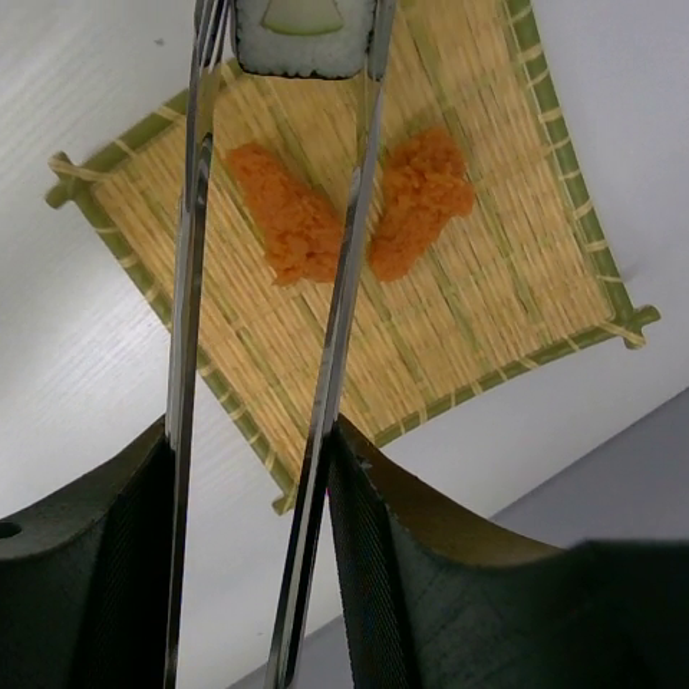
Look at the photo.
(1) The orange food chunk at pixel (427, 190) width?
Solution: about 3.5 cm
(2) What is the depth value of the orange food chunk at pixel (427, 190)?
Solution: about 23.4 cm
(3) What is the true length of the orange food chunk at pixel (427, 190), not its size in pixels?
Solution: about 5.6 cm
